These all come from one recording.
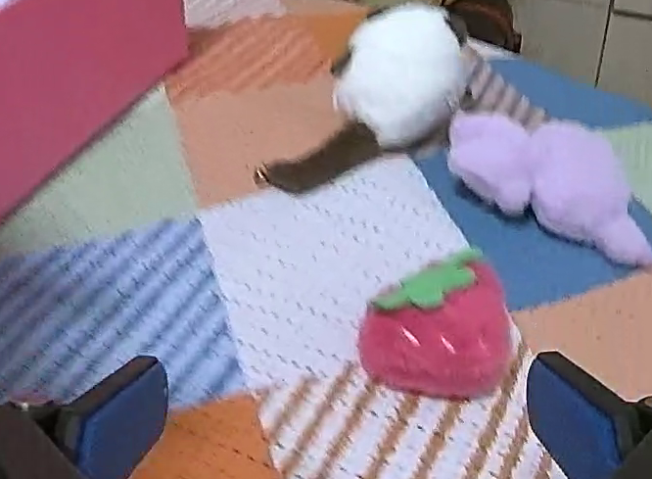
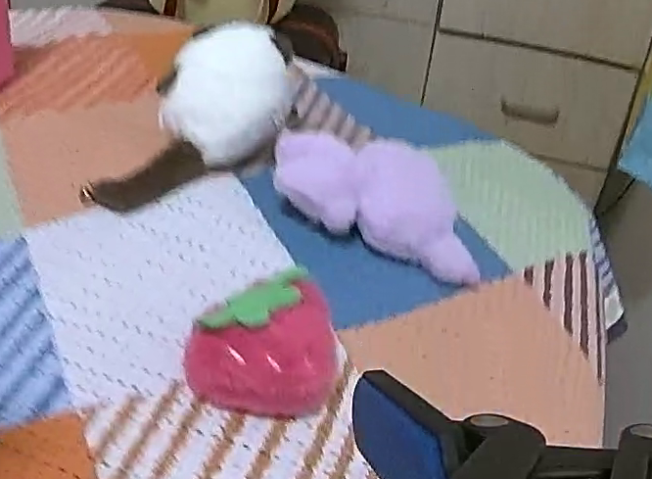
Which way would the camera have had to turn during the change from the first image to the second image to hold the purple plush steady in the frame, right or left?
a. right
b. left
b
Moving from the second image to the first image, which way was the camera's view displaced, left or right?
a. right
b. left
b
